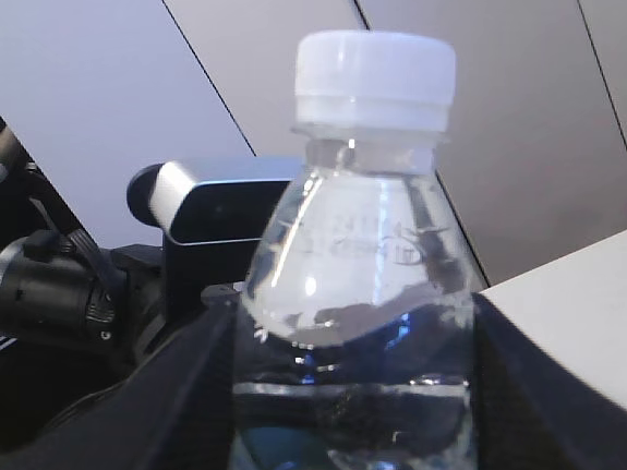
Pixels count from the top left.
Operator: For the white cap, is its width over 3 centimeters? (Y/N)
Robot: N
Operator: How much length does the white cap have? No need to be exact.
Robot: 3 centimeters
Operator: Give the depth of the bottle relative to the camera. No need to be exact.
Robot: 9 centimeters
